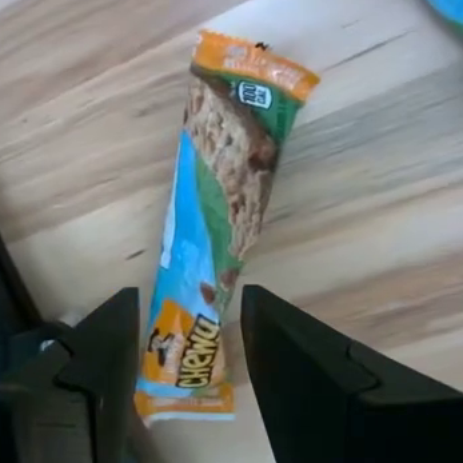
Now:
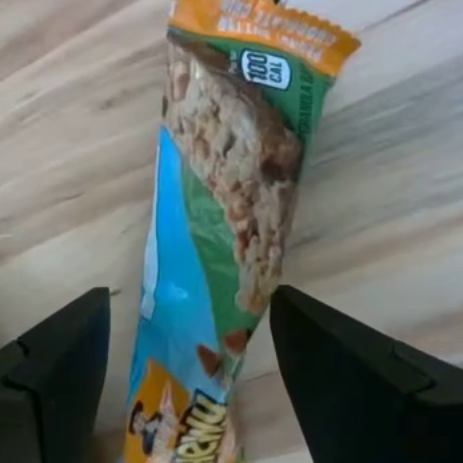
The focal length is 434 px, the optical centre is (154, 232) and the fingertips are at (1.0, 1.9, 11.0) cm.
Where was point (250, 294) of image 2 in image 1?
[238, 245]
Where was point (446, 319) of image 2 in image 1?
[381, 275]
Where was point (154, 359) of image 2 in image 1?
[168, 297]
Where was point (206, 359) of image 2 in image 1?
[205, 292]
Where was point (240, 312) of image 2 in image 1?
[231, 257]
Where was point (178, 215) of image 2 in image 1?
[191, 192]
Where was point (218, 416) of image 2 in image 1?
[213, 334]
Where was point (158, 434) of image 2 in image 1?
[169, 349]
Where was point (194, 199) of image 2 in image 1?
[203, 180]
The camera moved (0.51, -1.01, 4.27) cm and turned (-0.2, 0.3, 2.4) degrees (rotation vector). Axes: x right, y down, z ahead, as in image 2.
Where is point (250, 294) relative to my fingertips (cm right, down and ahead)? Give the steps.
Match in image 1: (238, 245)
Lens distortion: small
Without the rotation = (238, 245) rotated by (0.2, -0.3, -2.4) degrees = (236, 240)
Parallax in y = 240 - 294 = -54 px
Pixels from centre = 240 - 232 = 8 px
Depth = (focal length · move down - pixels from centre · move ahead) / parallax = (434 · (-1.01) - 8 · 4.27) / (-54) = (-438.34 - 34.16) / (-54) = -472.5 / (-54) = 8.8 cm
Right of the camera = (x - centre x) · depth / focal length = (250 - 154) · 8.8 / 434 = 1.9 cm
Down from the camera = (y - centre y) · depth / focal length = (294 - 232) · 8.8 / 434 = 1.3 cm
From the fingertips = (right, down, depth) - fingertips = (1.9, 1.3, 8.8) - (1.0, 1.9, 11.0) = (0.9, -0.6, -2.2) cm
Is that point where the fingertips would close? maybe
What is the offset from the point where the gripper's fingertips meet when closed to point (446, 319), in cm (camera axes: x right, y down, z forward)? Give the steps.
Match in image 1: (381, 275)
Lens distortion: small
Without the rotation = (381, 275) rotated by (0.2, -0.3, -2.4) degrees = (380, 264)
Parallax in x = 380 - 446 = -66 px
Pixels from centre = 380 - 154 = 226 px
Depth = (focal length · move right - pixels from centre · move ahead) / parallax = (434 · 0.51 - 226 · 4.27) / (-66) = (221.34 - 965.02) / (-66) = -743.68 / (-66) = 11.3 cm
Right of the camera = (x - centre x) · depth / focal length = (446 - 154) · 11.3 / 434 = 7.6 cm
Down from the camera = (y - centre y) · depth / focal length = (319 - 232) · 11.3 / 434 = 2.3 cm
From the fingertips = (right, down, depth) - fingertips = (7.6, 2.3, 11.3) - (1.0, 1.9, 11.0) = (6.6, 0.4, 0.3) cm
Is that point where the fingertips would close? no
